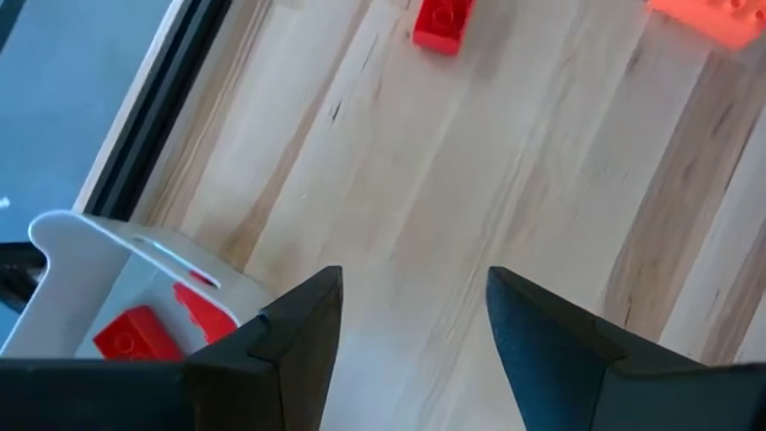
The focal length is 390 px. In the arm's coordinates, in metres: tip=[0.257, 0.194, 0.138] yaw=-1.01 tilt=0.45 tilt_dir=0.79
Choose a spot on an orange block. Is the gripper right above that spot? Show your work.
Orange block: pixel (730, 19)
Where the gripper would land: (427, 267)
Offset right in the image ≈ 0.186 m
Offset up in the image ≈ 0.149 m
Image right, in the arm's axes = (cos(yaw), sin(yaw)) = (cos(-1.01), sin(-1.01)) = (0.532, -0.847)
Image up, in the arm's axes = (-sin(yaw), cos(yaw)) = (0.847, 0.532)
Move = offset right × image right + offset up × image up = 0.186 × (0.532, -0.847) + 0.149 × (0.847, 0.532) = (0.225, -0.078) m
Goal = tip + move = (0.257, 0.194) + (0.225, -0.078) = (0.482, 0.116) m
Distance to move = √(0.225² + (-0.078)²) = 0.238 m
Lined up (within 0.02 m)? 0.238 ≥ 0.02, so no
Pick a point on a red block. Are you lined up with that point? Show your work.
Red block: pixel (134, 340)
Where the gripper would land: (427, 267)
Offset right in the image ≈ -0.191 m
Offset up in the image ≈ -0.047 m
Image right, in the arm's axes = (cos(yaw), sin(yaw)) = (cos(-1.01), sin(-1.01)) = (0.532, -0.847)
Image up, in the arm's axes = (-sin(yaw), cos(yaw)) = (0.847, 0.532)
Move = offset right × image right + offset up × image up = -0.191 × (0.532, -0.847) + (-0.047) × (0.847, 0.532) = (-0.141, 0.137) m
Goal = tip + move = (0.257, 0.194) + (-0.141, 0.137) = (0.116, 0.331) m
Distance to move = √((-0.141)² + 0.137²) = 0.197 m
Lined up (within 0.02 m)? 0.197 ≥ 0.02, so no
